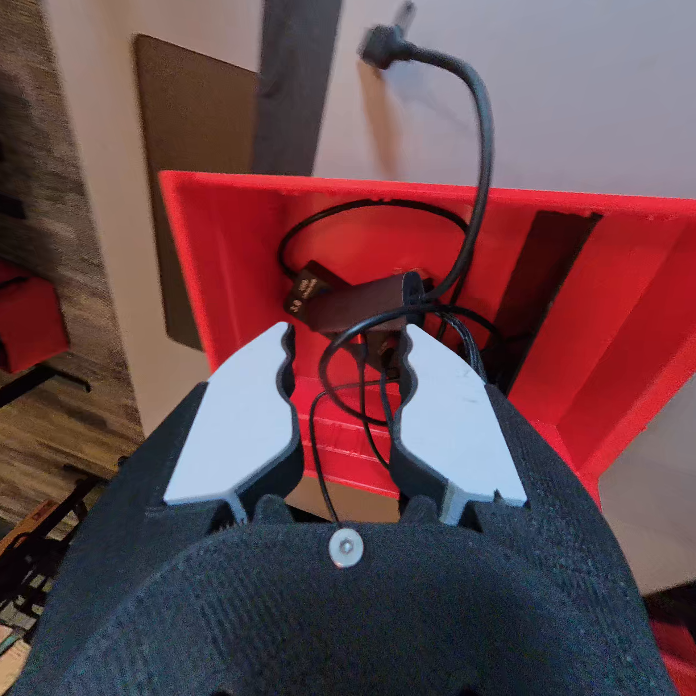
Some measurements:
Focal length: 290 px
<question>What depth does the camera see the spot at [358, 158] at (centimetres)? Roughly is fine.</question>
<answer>About 20 centimetres.</answer>
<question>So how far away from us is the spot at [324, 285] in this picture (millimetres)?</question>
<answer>About 229 millimetres from the camera.</answer>
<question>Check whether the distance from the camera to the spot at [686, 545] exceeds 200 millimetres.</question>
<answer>yes</answer>
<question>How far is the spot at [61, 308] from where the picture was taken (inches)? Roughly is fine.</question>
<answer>I'd estimate 56 inches.</answer>
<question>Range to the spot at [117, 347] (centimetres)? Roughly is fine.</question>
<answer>Looks like 150 centimetres.</answer>
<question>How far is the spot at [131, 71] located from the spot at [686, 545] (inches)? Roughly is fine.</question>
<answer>About 27 inches, straight-line.</answer>
